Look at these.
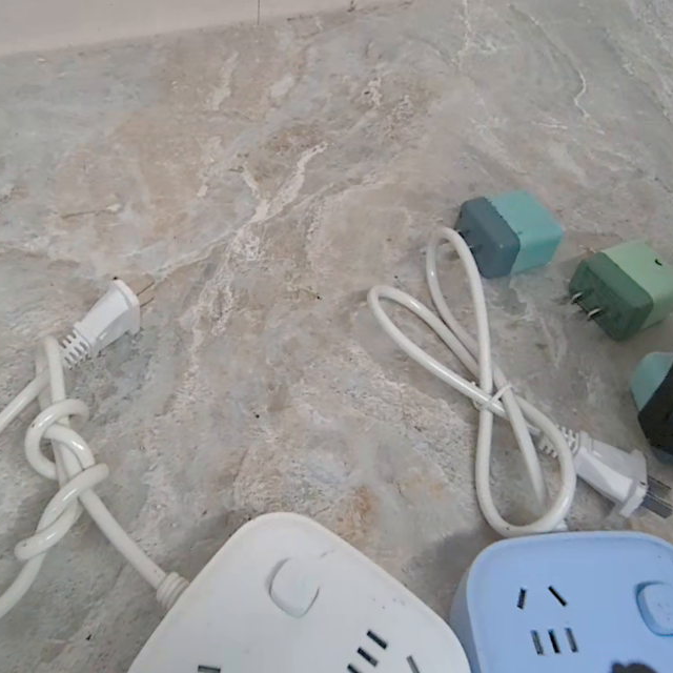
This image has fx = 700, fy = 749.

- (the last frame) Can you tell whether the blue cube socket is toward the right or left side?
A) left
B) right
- B) right
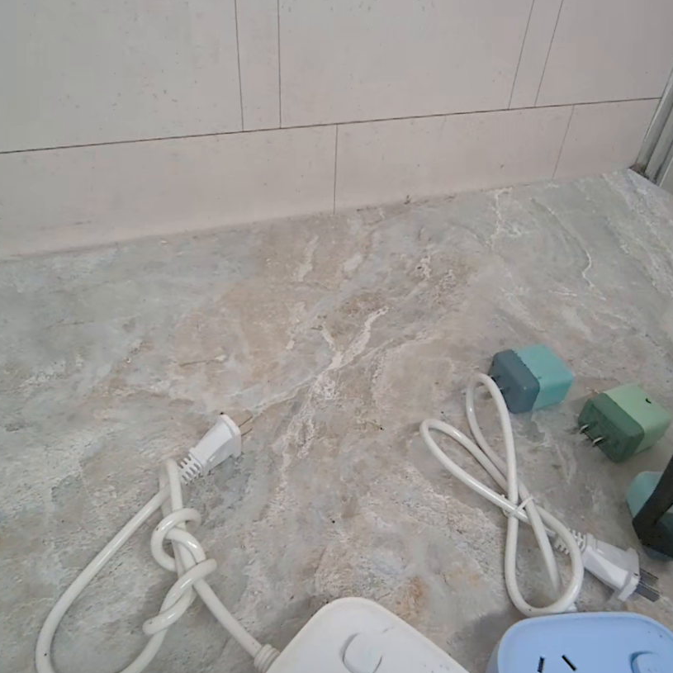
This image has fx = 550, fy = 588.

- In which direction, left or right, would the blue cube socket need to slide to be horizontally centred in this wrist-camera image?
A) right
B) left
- B) left
